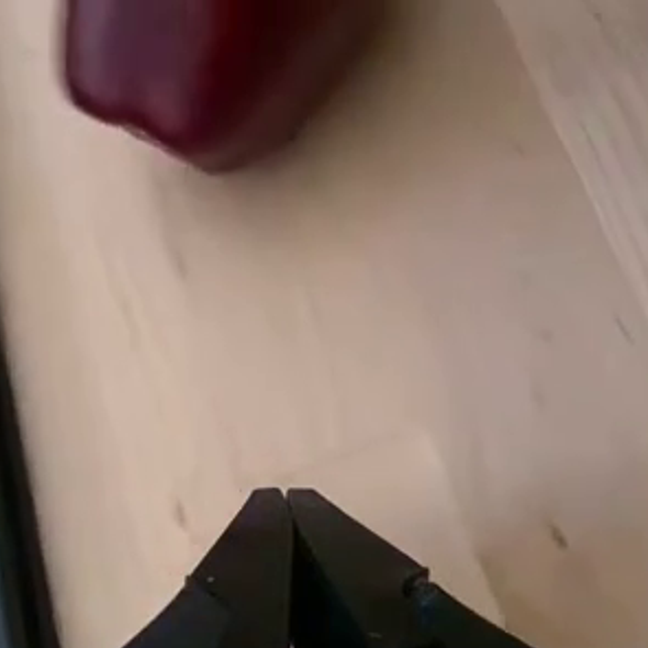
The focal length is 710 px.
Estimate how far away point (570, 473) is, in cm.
14.7
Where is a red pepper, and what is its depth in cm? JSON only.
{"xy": [207, 73], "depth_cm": 15.1}
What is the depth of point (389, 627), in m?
0.06
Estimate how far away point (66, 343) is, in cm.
20.7
